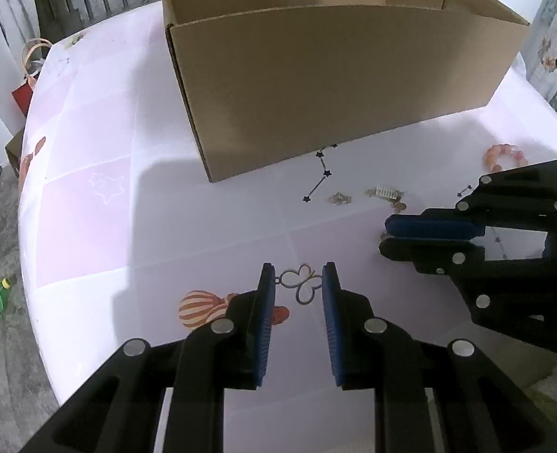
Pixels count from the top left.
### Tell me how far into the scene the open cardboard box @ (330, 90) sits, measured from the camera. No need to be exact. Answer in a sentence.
I'd say 15 cm.

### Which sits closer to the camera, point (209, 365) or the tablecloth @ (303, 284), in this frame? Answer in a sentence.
That's point (209, 365).

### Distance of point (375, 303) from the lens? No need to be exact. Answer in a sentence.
The depth is 15 cm.

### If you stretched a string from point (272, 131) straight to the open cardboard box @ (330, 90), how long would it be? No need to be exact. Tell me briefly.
Best guess: 4 cm.

